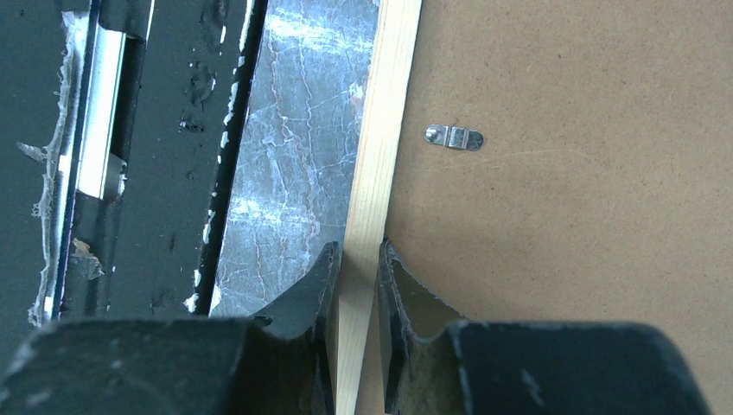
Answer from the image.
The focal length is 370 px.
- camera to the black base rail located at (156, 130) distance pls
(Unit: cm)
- roughly 15.5 cm
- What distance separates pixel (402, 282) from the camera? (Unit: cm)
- roughly 10.1 cm
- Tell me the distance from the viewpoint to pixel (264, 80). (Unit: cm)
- roughly 15.3 cm
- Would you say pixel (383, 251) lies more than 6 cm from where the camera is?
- yes
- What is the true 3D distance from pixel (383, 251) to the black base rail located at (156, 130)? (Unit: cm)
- roughly 10.8 cm
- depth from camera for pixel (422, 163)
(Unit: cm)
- roughly 14.8 cm
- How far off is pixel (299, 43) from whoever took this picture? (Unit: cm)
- roughly 15.1 cm
